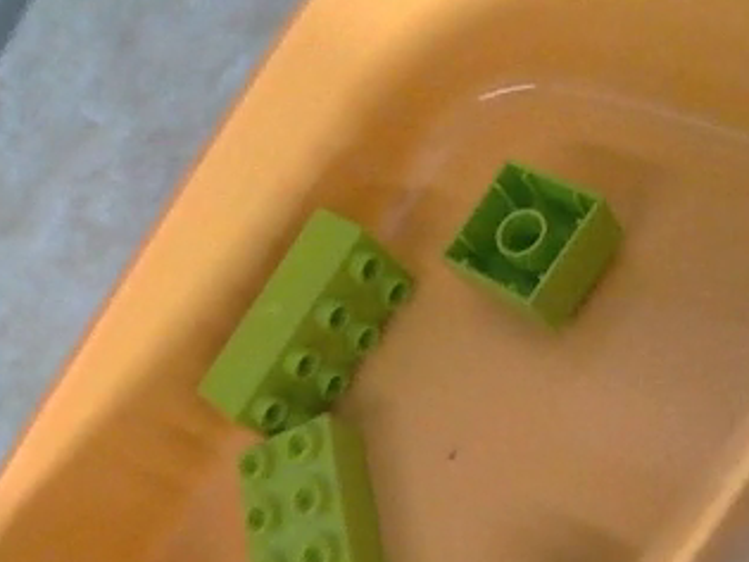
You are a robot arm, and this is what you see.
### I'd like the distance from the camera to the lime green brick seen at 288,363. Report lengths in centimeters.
25.7 centimeters

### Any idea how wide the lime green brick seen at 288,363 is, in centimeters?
3.5 centimeters

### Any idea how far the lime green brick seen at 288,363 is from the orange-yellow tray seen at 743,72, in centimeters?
13.1 centimeters

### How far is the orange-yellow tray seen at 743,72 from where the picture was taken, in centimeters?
21.3 centimeters

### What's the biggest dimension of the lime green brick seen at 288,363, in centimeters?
6.2 centimeters

